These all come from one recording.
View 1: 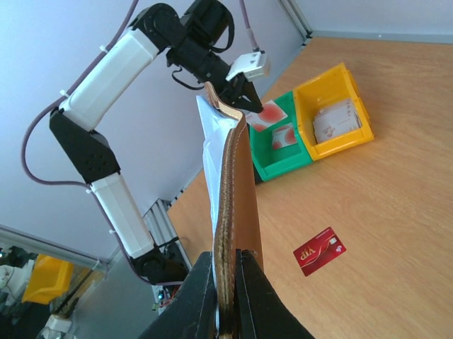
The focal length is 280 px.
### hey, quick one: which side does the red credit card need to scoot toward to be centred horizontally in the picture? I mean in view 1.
left

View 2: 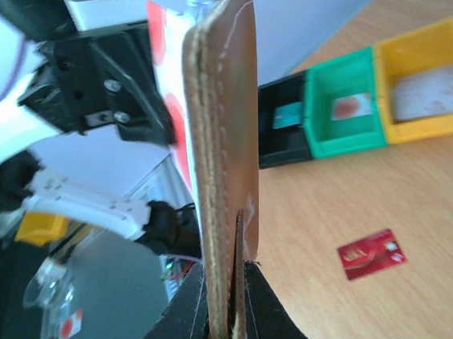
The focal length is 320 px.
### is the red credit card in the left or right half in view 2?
right

